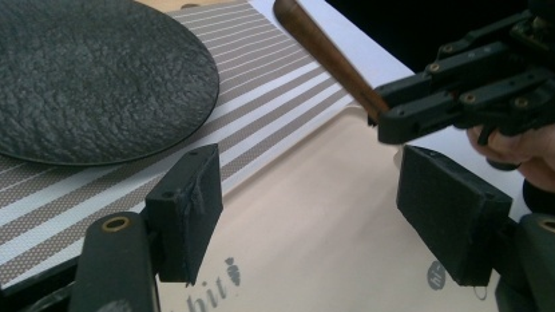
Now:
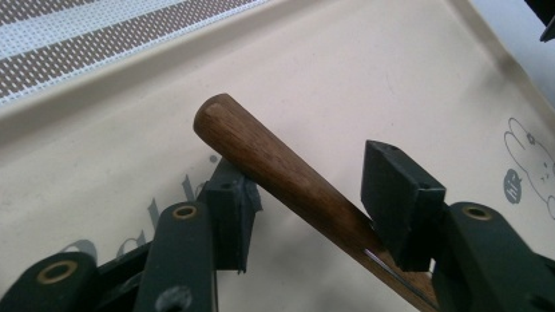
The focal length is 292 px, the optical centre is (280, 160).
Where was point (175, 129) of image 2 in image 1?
hidden
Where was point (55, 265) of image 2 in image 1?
on the gripper
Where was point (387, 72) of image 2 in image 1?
[325, 203]
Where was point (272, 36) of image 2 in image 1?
[242, 197]
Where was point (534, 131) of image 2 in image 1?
hidden
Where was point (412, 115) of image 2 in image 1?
[344, 232]
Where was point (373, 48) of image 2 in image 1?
[315, 187]
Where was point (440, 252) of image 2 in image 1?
on the gripper
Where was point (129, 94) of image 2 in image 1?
hidden
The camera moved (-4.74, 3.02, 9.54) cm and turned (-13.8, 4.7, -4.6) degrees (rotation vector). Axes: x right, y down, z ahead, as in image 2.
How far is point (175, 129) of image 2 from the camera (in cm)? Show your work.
In image 1: hidden, so can't triangulate
Depth by eye ~ 10.5 cm
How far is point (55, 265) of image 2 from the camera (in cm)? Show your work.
In image 1: it moves with the camera, so can't triangulate
Depth by eye ~ 5.5 cm
